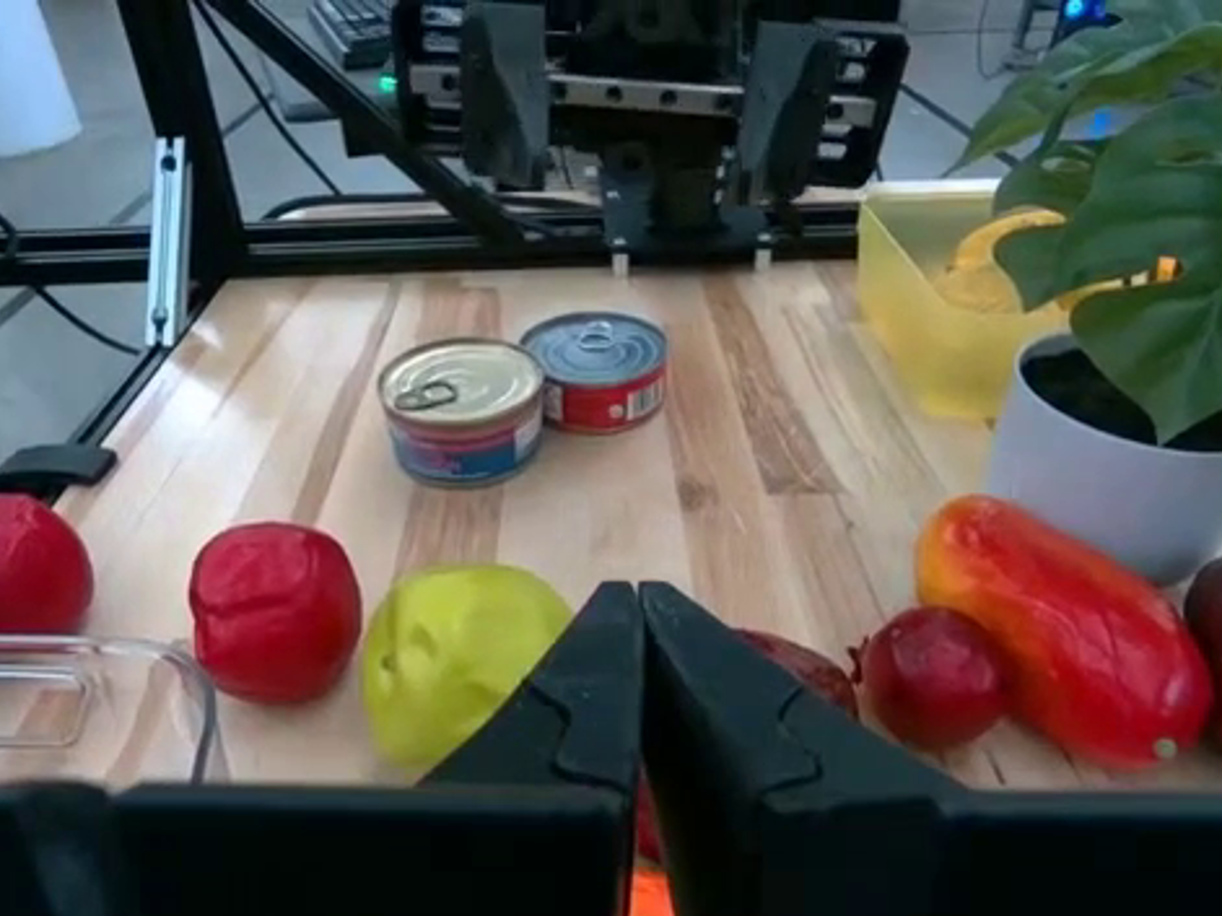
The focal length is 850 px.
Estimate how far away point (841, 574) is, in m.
0.372
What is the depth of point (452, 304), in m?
0.607
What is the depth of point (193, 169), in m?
0.603
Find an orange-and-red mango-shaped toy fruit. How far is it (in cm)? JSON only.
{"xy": [1111, 683], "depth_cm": 27.0}
